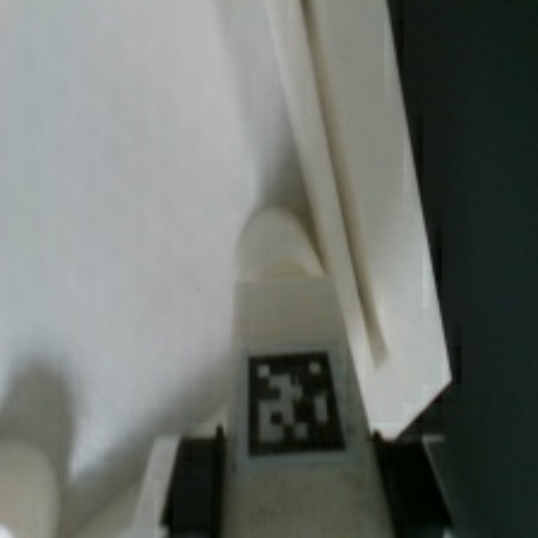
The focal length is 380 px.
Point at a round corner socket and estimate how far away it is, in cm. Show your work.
Position in the image: (284, 236)
Edges: (239, 246), (309, 242)
Apparent span = √((309 - 239)² + (246 - 242)²) = 70 px
Real span ≈ 2.6 cm
Depth = focal length · real span / apparent span = 380 · 2.6 / 70 = 14.1 cm
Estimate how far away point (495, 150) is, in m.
0.158
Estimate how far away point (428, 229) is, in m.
0.160
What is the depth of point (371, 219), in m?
0.125
